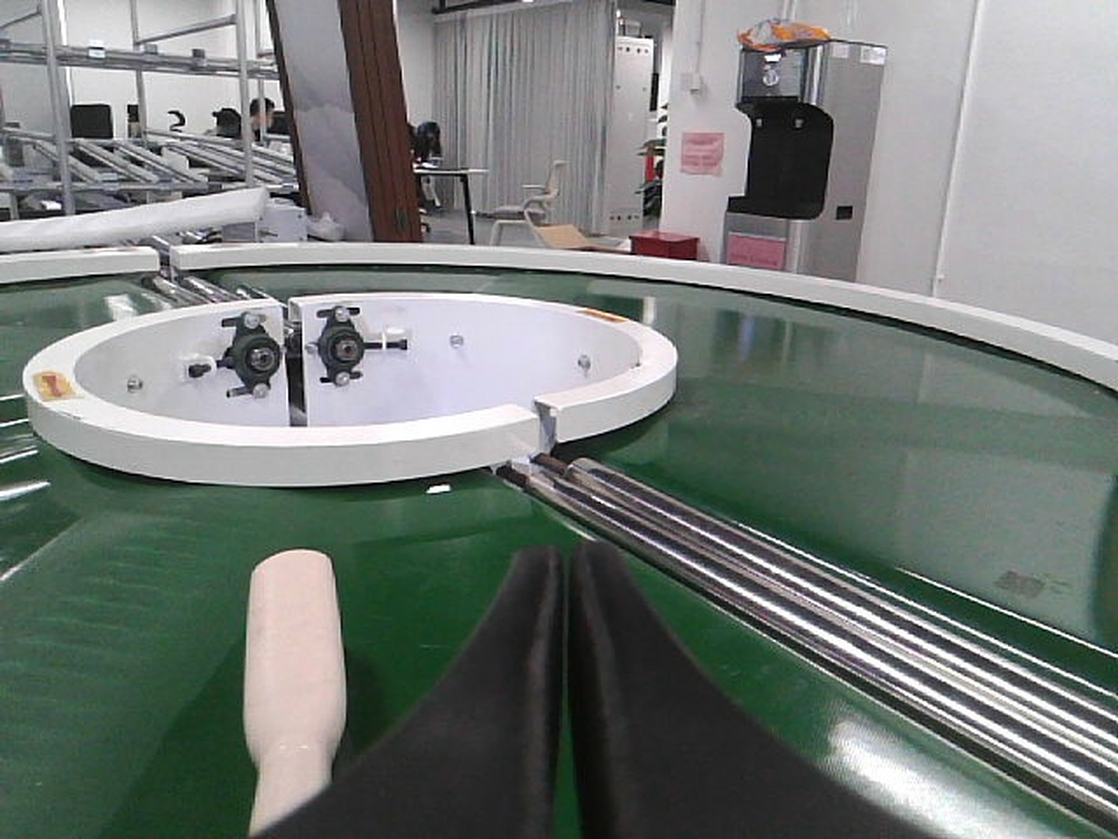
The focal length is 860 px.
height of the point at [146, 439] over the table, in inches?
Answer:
About 1.3 inches
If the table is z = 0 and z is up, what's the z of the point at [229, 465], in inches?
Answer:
About 0.8 inches
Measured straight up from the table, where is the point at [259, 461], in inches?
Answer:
About 1.0 inches
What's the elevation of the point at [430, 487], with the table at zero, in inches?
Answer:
About 0.0 inches
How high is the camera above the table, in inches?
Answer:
About 10.3 inches
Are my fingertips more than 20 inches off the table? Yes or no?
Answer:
No
